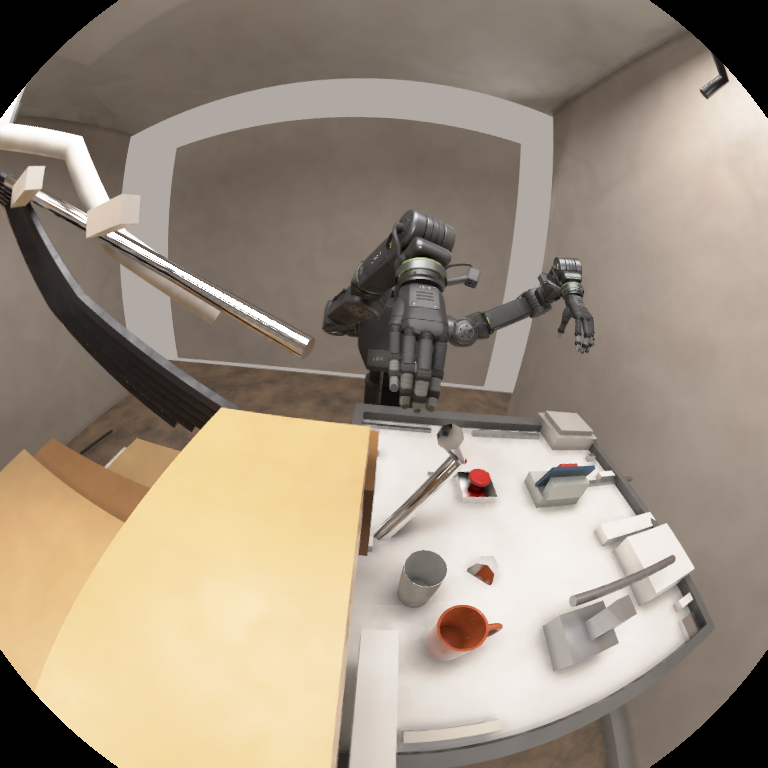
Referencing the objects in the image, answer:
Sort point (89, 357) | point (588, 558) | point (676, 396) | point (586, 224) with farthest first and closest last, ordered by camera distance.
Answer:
point (89, 357), point (586, 224), point (676, 396), point (588, 558)

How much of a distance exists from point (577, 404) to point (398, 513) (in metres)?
1.47

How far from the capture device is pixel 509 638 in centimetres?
30.8

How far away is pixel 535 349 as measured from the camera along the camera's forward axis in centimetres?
200.3

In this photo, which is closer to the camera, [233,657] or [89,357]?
[233,657]

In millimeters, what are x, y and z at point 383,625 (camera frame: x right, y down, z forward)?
(-1, 399, 344)

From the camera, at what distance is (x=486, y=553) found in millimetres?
485

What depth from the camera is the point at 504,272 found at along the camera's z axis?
2.78 m

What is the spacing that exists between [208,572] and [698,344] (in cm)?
141.6

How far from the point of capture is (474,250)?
2697 millimetres

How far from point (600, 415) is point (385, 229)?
8.444 feet

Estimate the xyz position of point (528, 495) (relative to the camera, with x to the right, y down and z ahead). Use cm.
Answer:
(38.4, 29.6, 63.9)

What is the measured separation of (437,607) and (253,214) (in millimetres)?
3547

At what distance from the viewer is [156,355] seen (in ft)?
1.08

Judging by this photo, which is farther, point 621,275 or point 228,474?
point 621,275

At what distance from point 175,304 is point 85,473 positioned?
3426mm

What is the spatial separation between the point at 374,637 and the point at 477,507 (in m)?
0.46

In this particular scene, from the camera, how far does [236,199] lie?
2.46 meters

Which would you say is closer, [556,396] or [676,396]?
[676,396]

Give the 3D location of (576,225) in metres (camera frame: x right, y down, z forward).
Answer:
(1.288, -1.060, 1.361)

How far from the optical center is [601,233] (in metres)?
1.13

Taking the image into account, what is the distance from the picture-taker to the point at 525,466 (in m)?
0.75

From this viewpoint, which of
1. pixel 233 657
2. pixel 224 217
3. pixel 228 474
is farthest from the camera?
pixel 224 217
